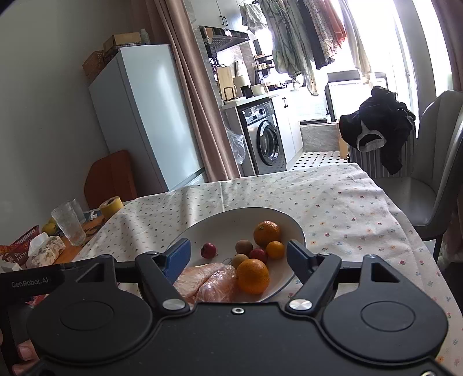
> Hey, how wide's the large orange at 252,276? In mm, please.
Approx. 37 mm.
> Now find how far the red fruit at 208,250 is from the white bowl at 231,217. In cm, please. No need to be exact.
Approx. 8 cm.
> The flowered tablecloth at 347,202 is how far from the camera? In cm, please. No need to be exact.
Approx. 35 cm.
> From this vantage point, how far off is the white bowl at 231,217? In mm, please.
Approx. 367 mm.
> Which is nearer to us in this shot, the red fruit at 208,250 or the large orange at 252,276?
The large orange.
